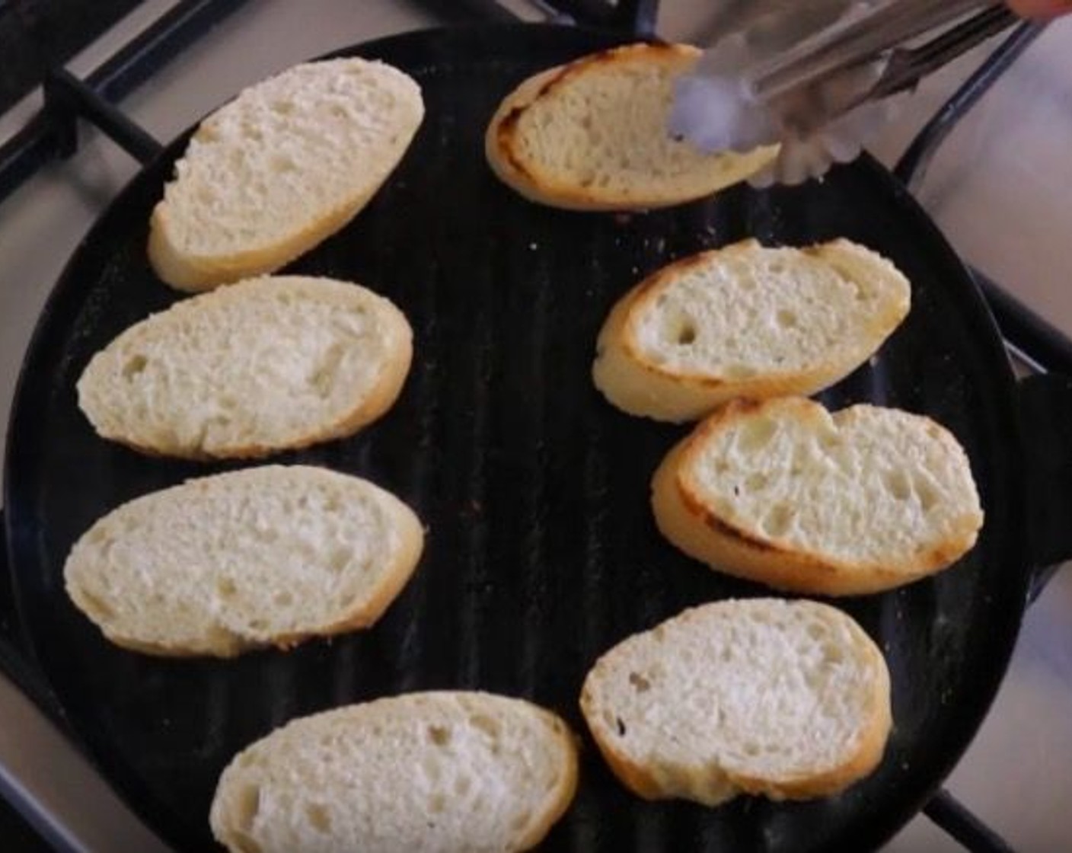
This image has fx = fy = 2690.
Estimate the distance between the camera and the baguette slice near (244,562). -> about 27.1 inches
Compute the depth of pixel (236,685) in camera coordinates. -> about 26.9 inches
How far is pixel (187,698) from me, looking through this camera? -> about 26.8 inches
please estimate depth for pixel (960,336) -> about 28.5 inches
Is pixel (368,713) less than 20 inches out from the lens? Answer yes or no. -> no
